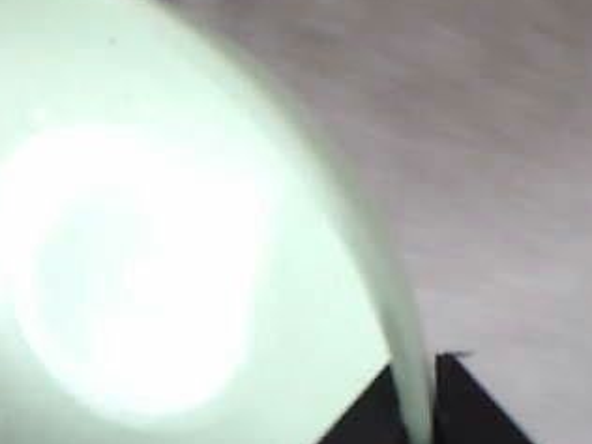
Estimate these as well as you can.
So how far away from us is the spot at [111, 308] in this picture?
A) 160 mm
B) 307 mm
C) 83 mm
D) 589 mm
A
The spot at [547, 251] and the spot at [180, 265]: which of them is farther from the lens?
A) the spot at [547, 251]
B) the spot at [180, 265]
A
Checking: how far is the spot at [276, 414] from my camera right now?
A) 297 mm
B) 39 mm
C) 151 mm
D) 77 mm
C
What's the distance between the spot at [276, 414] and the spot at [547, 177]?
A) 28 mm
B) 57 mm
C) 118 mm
C
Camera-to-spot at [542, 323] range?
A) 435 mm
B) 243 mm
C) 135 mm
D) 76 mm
B
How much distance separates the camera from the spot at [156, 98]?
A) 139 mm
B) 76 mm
A
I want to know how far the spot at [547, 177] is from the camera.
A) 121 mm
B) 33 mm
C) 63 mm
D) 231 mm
D
